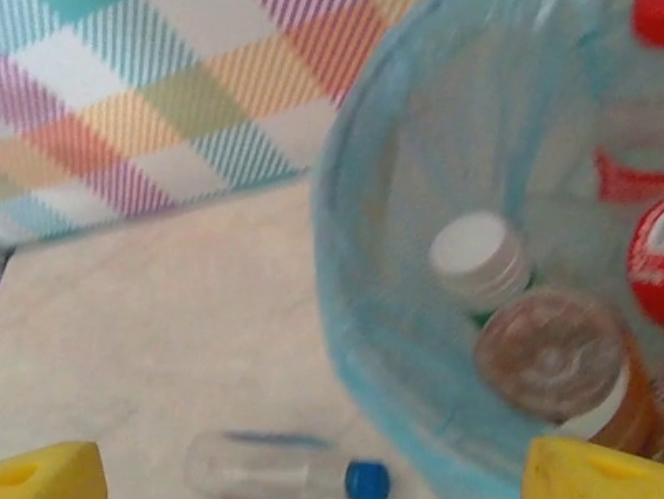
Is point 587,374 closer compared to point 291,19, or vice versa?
point 587,374

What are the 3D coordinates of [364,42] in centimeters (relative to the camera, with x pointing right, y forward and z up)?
(2.8, 56.4, 18.2)

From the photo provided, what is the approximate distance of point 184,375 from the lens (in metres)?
0.643

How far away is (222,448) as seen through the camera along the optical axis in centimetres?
52.0

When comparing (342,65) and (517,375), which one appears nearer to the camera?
(517,375)

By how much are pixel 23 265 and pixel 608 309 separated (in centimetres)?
83.4

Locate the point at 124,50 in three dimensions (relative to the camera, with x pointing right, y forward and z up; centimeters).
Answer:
(-19.5, 59.3, 18.7)

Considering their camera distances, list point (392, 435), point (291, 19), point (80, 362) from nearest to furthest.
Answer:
point (392, 435), point (291, 19), point (80, 362)

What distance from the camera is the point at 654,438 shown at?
0.852 feet

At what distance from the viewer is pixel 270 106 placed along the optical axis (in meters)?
0.644

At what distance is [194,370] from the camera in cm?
64.0

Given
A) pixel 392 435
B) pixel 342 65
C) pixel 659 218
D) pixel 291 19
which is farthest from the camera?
pixel 342 65

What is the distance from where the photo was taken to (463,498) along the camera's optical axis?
0.193 metres

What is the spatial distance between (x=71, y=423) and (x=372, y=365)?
56.7 centimetres

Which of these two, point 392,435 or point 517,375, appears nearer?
point 392,435

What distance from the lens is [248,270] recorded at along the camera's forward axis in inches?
26.49

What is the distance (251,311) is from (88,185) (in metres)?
0.304

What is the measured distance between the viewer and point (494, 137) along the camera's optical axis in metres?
0.354

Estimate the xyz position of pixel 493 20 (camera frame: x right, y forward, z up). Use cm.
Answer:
(7.7, 31.0, 11.0)

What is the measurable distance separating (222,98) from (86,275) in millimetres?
315

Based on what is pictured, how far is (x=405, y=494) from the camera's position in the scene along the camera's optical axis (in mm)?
484

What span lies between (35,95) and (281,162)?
10.58 inches
